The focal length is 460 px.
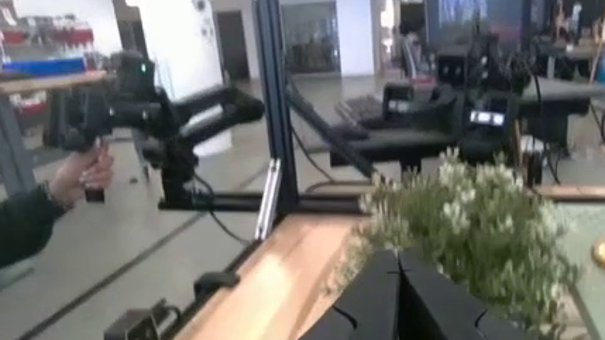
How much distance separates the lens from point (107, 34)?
5054 millimetres

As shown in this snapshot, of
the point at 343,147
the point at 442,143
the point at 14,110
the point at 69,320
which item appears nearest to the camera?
the point at 343,147

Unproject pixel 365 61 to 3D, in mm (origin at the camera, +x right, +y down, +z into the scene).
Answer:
(658, -1103, 4678)

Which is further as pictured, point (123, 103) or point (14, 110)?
point (14, 110)

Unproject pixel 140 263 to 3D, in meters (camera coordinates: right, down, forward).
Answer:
(-0.924, 0.540, 2.728)

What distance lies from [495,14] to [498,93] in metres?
0.598

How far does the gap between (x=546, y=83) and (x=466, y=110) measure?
0.868 m

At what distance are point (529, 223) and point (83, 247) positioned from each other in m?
3.185

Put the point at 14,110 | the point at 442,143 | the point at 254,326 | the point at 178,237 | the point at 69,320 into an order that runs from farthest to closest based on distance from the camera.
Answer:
the point at 14,110
the point at 178,237
the point at 69,320
the point at 442,143
the point at 254,326

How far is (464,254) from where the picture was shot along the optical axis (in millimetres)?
300

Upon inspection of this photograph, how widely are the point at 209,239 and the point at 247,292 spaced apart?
95.09 inches

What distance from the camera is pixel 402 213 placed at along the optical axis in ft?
1.132

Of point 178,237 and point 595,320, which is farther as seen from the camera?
point 178,237

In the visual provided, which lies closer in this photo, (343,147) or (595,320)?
(595,320)

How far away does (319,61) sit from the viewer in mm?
4668

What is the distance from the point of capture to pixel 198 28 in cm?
445.0

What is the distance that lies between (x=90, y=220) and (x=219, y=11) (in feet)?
7.865

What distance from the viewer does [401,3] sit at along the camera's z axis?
14.671ft

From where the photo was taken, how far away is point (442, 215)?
29.9 centimetres

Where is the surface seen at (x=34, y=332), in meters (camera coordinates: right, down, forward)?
(-1.193, 0.730, 2.153)

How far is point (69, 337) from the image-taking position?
207.6 centimetres

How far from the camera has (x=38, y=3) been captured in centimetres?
468.4

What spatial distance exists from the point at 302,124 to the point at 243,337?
0.448 m
